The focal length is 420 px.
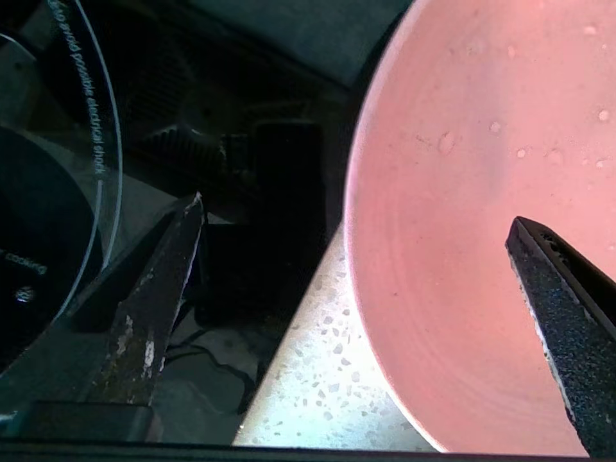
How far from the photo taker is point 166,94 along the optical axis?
0.153m

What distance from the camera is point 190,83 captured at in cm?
15.3

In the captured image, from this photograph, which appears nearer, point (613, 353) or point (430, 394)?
point (613, 353)

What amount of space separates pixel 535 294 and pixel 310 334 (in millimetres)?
68

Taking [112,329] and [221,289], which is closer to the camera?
[112,329]

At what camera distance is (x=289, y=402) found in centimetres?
13.9

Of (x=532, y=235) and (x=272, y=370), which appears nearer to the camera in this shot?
(x=532, y=235)

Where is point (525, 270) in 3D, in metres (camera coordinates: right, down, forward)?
(0.054, 0.010, 0.101)

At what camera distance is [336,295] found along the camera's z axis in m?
0.133

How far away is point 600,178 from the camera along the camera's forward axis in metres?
0.132

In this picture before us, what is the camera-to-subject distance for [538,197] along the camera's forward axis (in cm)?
13.0

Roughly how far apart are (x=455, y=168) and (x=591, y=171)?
4.8 centimetres

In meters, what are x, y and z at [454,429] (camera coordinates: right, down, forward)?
(0.046, 0.063, 0.128)

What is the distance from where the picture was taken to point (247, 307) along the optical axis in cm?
13.9

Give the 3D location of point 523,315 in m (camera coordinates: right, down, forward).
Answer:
(0.072, 0.028, 0.136)

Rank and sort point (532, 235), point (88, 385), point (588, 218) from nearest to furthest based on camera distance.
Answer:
1. point (88, 385)
2. point (532, 235)
3. point (588, 218)

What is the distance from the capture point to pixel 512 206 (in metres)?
0.129

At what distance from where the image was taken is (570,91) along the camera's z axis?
0.410ft

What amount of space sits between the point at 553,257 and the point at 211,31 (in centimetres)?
13.3

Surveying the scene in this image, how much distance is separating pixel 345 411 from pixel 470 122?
0.333 feet

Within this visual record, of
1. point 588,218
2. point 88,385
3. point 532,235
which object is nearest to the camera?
point 88,385

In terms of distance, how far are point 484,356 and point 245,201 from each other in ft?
0.311

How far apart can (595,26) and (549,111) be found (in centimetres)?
2.8
